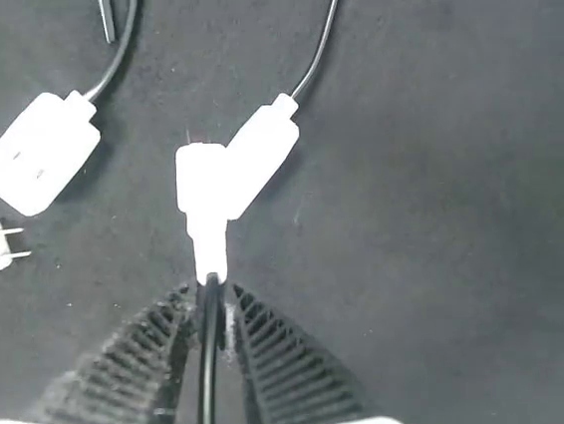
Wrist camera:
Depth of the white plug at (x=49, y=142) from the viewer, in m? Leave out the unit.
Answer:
0.201
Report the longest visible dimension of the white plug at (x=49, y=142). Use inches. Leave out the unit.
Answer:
2.3
